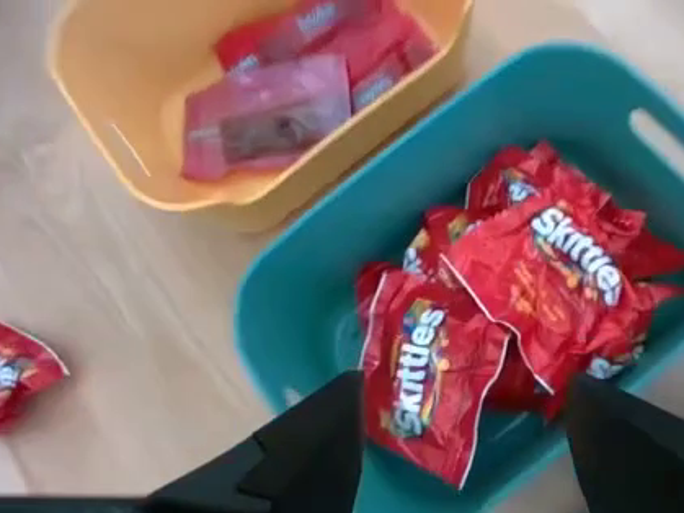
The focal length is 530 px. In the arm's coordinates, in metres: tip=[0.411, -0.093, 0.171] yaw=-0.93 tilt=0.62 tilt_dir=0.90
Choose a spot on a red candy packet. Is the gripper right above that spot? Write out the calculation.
Red candy packet: pixel (8, 366)
Spot straight below the gripper: (498, 410)
Gap right in the picture ~ -0.273 m
Gap up in the picture ~ 0.025 m
Picture right, in the arm's axes = (cos(yaw), sin(yaw)) = (cos(-0.93), sin(-0.93)) = (0.598, -0.802)
Picture up, in the arm's axes = (-sin(yaw), cos(yaw)) = (0.802, 0.598)
Move = gap right * picture right + gap up * picture up = -0.273 * (0.598, -0.802) + 0.025 * (0.802, 0.598) = (-0.143, 0.234) m
Target = tip + move = (0.411, -0.093) + (-0.143, 0.234) = (0.268, 0.141) m
Length of the move = sqrt((-0.143)**2 + 0.234**2) = 0.274 m
Lined up (within 0.02 m)? 0.274 >= 0.02, so no
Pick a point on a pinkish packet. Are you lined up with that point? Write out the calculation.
Pinkish packet: pixel (270, 111)
Spot straight below the gripper: (498, 410)
Gap right in the picture ~ -0.129 m
Gap up in the picture ~ 0.176 m
Picture right, in the arm's axes = (cos(yaw), sin(yaw)) = (cos(-0.93), sin(-0.93)) = (0.598, -0.802)
Picture up, in the arm's axes = (-sin(yaw), cos(yaw)) = (0.802, 0.598)
Move = gap right * picture right + gap up * picture up = -0.129 * (0.598, -0.802) + 0.176 * (0.802, 0.598) = (0.064, 0.209) m
Target = tip + move = (0.411, -0.093) + (0.064, 0.209) = (0.475, 0.116) m
Length of the move = sqrt(0.064**2 + 0.209**2) = 0.219 m
Lined up (within 0.02 m)? 0.219 >= 0.02, so no
